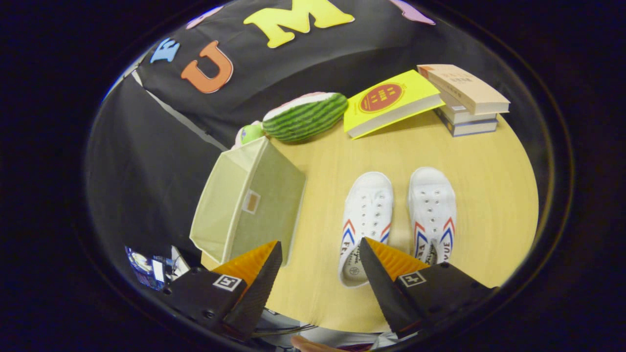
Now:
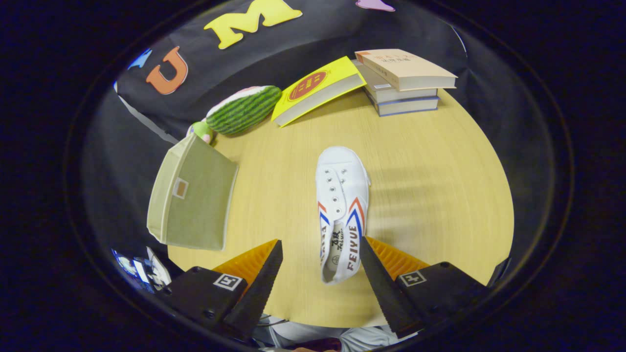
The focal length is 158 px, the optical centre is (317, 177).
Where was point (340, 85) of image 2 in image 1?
[421, 103]
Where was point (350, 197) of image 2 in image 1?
[447, 218]
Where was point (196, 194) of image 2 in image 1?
[266, 210]
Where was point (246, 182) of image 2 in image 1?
[321, 197]
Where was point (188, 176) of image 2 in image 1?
[260, 189]
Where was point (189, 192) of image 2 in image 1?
[260, 207]
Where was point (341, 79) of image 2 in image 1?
[423, 98]
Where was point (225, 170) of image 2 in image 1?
[296, 181]
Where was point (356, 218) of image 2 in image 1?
[449, 237]
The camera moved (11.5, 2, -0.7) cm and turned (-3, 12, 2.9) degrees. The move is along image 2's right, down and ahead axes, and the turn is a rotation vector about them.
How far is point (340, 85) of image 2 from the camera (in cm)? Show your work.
Same point in image 1: (421, 103)
Lens distortion: too large to triangulate
Depth by eye ≈ 29.0 cm
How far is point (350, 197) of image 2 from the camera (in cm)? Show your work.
Same point in image 1: (447, 218)
Lens distortion: too large to triangulate
Depth by eye ≈ 21.8 cm
